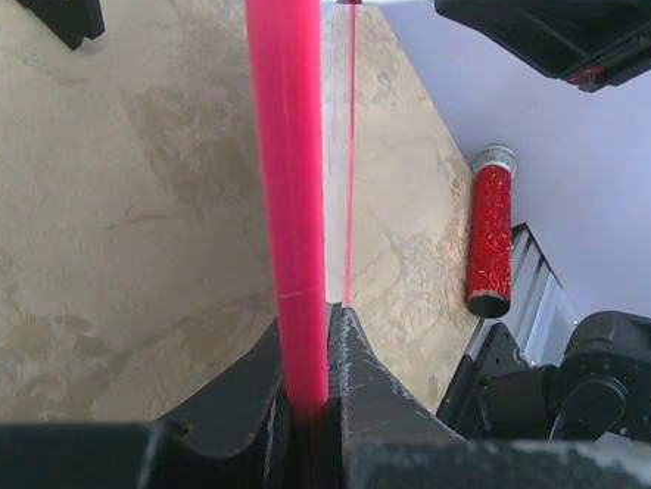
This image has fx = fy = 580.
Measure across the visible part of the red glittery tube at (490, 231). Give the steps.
True size ≈ 3.8 cm
Endpoints: (472, 230), (510, 233)
Size in pixels = √((510 − 472)² + (233 − 230)²) = 38 px
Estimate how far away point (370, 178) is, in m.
0.48
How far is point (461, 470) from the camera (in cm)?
3.9
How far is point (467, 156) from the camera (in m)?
0.68
